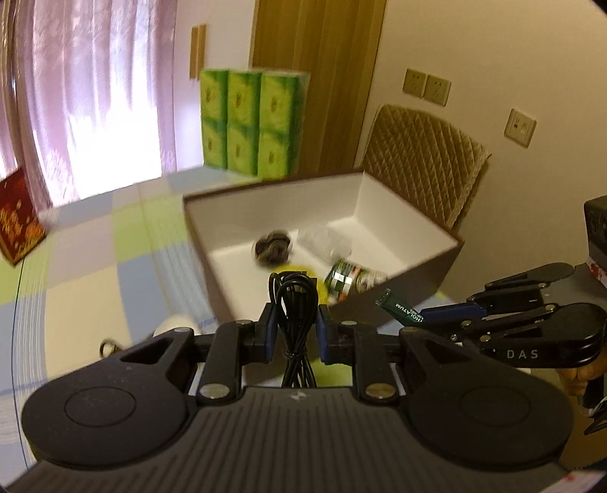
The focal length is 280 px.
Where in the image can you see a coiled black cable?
(296, 303)

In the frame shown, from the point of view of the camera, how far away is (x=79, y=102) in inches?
36.06

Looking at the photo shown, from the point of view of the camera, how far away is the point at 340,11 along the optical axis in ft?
2.104

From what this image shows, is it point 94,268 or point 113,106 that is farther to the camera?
point 113,106

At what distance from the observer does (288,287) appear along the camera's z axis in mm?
147

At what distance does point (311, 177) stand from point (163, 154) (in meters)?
1.208

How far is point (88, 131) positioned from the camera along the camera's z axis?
3.362 feet

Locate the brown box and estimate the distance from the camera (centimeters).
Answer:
(425, 273), 33.7 centimeters

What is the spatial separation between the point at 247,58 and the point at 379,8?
1.771 ft

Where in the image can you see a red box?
[17, 216]

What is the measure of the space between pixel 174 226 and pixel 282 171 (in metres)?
0.277

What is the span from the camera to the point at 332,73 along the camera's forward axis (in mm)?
777

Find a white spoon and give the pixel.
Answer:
(173, 326)

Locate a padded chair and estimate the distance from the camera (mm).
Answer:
(425,167), 795 mm

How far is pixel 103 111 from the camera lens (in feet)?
3.342

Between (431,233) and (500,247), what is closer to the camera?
(431,233)

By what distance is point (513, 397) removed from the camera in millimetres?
46

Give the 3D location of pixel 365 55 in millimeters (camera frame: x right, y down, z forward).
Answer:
(233, -643, 806)

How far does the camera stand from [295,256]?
47.1 centimetres

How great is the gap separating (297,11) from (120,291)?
77.1cm

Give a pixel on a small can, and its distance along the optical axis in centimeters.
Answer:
(349, 279), 40.1 centimeters

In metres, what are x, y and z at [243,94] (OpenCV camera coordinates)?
(-0.120, -0.321, 0.551)

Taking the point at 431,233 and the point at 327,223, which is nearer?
the point at 431,233
